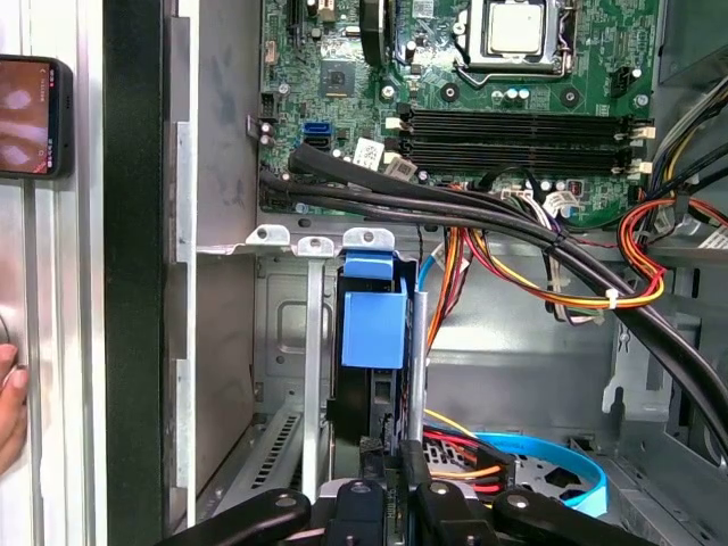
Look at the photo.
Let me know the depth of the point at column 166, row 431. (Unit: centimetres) 14.7
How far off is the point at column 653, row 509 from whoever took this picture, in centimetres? 24.1
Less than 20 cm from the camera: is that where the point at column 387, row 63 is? no
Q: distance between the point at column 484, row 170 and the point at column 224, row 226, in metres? 0.162
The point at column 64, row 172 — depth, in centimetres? 31.0
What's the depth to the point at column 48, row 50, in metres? 0.306
